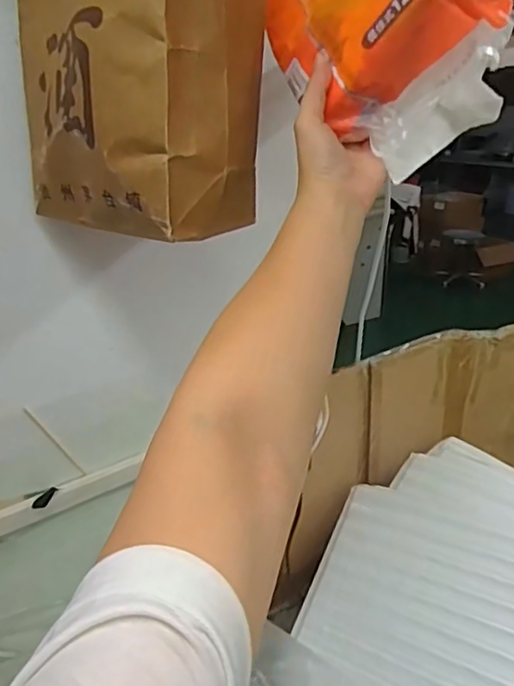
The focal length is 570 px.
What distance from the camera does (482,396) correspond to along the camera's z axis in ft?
3.90

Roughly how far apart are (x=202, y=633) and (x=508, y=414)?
1181 mm

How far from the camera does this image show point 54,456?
0.65m

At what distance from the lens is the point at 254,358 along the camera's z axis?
31.2 centimetres

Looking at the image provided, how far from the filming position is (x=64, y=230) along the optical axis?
0.56m

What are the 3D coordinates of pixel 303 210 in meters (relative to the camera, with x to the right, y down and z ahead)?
(0.034, -0.098, 0.419)

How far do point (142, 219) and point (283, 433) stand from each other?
20.7 cm

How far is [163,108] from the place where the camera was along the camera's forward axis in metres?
0.38

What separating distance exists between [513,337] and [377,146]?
835 mm

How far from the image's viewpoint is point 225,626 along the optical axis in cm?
23.0

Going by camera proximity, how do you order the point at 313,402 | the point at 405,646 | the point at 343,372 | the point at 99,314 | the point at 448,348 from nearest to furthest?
the point at 313,402
the point at 99,314
the point at 405,646
the point at 343,372
the point at 448,348

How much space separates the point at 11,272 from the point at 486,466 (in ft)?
2.70

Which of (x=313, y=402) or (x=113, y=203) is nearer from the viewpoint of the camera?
(x=313, y=402)

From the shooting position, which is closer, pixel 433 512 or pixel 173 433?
pixel 173 433

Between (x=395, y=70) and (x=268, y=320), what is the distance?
0.22 meters

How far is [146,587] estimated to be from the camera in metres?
0.23

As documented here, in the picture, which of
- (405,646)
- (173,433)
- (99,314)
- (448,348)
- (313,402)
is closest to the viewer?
(173,433)

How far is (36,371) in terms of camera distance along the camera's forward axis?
0.61m

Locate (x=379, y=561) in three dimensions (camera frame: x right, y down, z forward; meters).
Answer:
(0.177, 0.317, 0.900)

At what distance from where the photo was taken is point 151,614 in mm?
220

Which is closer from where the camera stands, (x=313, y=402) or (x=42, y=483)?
(x=313, y=402)

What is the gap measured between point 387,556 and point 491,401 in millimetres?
458

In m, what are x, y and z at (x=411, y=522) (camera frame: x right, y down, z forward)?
(0.233, 0.271, 0.936)
